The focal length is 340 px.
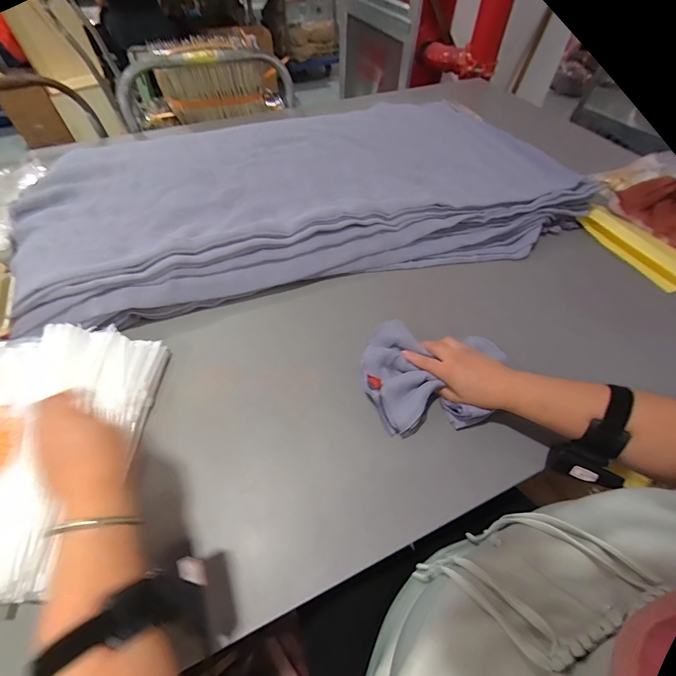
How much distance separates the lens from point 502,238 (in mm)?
694

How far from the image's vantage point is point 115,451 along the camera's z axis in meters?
0.317

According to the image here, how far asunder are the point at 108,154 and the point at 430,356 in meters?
0.837

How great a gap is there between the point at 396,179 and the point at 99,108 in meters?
1.527

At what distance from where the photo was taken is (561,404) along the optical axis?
0.392 metres

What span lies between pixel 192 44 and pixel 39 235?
850 mm

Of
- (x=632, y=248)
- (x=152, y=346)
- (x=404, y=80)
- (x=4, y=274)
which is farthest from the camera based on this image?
(x=404, y=80)

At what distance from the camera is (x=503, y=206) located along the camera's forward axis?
2.281ft

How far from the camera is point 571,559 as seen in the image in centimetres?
23.6

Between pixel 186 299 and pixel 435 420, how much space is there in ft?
1.410

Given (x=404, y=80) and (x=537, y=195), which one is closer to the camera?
(x=537, y=195)

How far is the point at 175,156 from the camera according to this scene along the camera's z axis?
29.07 inches

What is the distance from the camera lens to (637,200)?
72.6 cm

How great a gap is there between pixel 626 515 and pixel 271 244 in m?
0.553

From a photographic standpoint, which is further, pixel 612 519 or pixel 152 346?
pixel 152 346

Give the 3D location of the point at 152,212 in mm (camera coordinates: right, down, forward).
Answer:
(-339, -229, 616)

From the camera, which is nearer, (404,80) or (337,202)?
(337,202)

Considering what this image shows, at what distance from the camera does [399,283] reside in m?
0.614

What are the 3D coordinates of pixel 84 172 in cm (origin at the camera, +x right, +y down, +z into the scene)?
(-53.1, -34.7, 70.6)

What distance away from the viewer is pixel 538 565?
0.245 m

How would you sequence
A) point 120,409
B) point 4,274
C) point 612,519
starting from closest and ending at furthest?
point 612,519 → point 120,409 → point 4,274

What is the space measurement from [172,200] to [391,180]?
47.5 cm

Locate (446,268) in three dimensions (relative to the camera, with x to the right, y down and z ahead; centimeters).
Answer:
(21.8, -13.9, 67.6)
